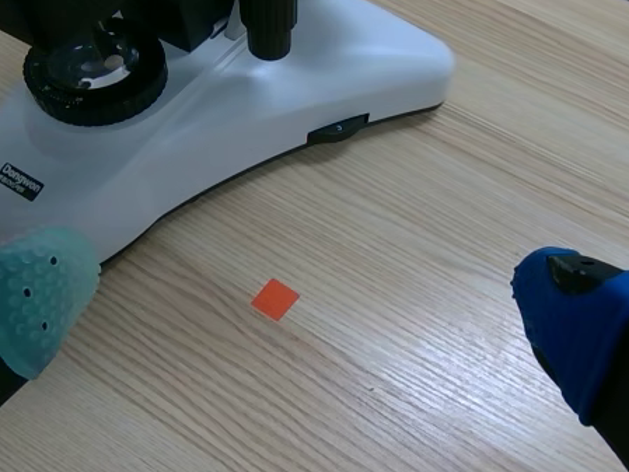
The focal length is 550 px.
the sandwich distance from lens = Not found.
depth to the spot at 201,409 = 26.8 centimetres.
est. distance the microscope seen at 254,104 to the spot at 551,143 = 20.7 centimetres.
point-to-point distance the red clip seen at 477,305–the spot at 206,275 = Not in frame.
